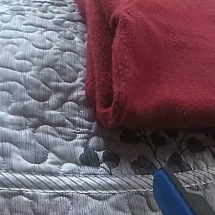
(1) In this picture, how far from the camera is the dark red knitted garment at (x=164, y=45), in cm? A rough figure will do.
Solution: I'd say 25 centimeters.
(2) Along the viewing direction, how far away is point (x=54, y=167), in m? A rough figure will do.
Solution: About 0.21 meters.
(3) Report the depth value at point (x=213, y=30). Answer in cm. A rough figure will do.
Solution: 29 centimeters or so.
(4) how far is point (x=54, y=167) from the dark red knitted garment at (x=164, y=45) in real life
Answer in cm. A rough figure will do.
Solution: The distance is about 17 centimeters.
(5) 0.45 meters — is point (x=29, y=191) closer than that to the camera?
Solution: yes
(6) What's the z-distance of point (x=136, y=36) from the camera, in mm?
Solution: 226 millimeters from the camera.
